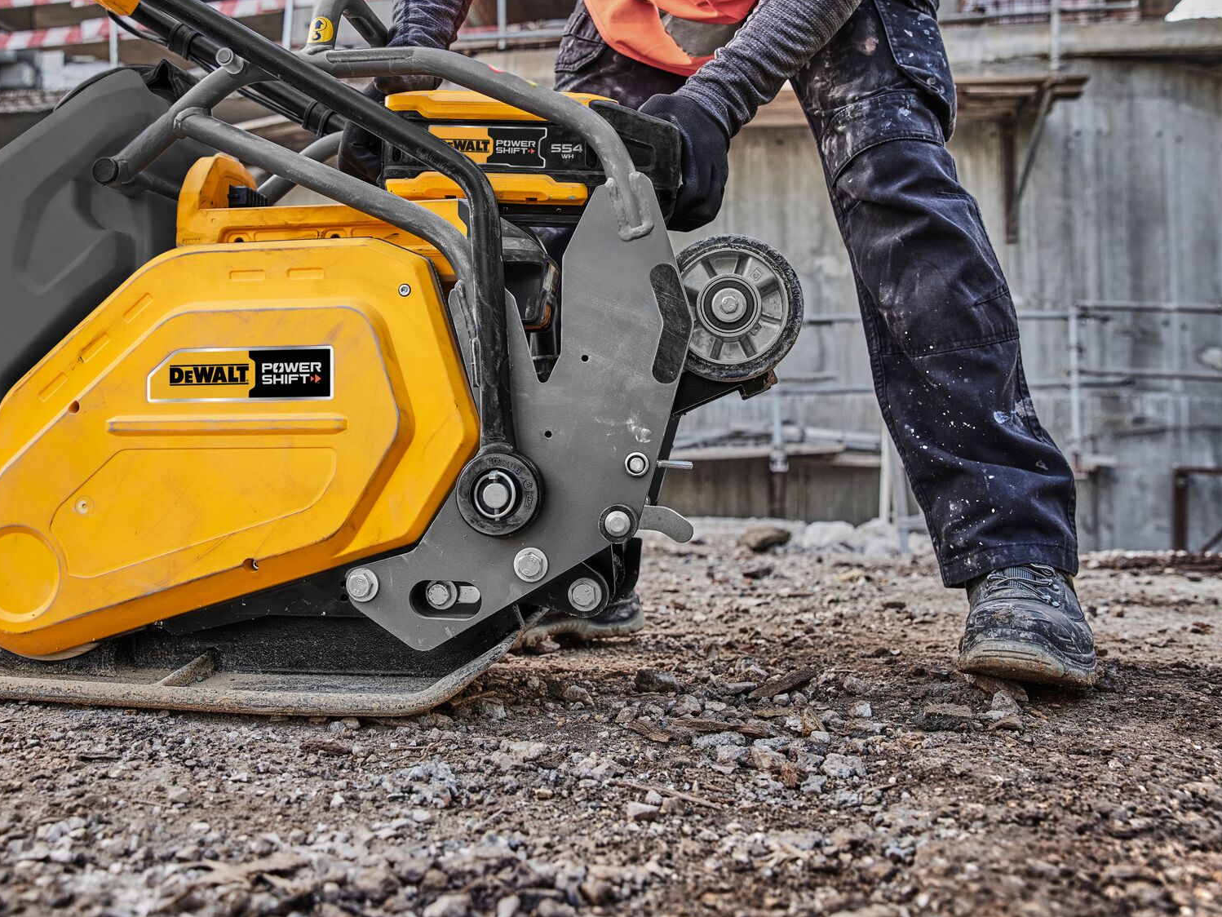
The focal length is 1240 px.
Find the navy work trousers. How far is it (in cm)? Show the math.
Position in the image: (911, 274)
Opposite edges: (813, 59), (1058, 568)
Size in pixels = sqrt((1058 - 813)^2 + (568 - 59)^2) = 565 px
Real size ≈ 68.3 cm
Distance = focal length * real size / size in pixels = 1240 * 68.3 / 565 = 149.9 cm
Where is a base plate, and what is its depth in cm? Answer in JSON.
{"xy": [214, 667], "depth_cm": 143.4}
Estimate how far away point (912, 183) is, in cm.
149.8
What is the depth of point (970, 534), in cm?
147.2
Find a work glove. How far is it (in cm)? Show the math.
Position in the image: (694, 158)
Opposite edges: (683, 95), (706, 223)
Size in pixels = sqrt((706 - 683)^2 + (223 - 95)^2) = 130 px
Real size ≈ 14.6 cm
Distance = focal length * real size / size in pixels = 1240 * 14.6 / 130 = 139.3 cm
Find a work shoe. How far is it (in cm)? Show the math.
Position in the image: (1027, 628)
Opposite edges: (968, 599), (1095, 662)
Size in pixels = sqrt((1095 - 968)^2 + (662 - 599)^2) = 142 px
Real size ≈ 15.9 cm
Distance = focal length * real size / size in pixels = 1240 * 15.9 / 142 = 138.8 cm
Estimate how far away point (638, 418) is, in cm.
129.1
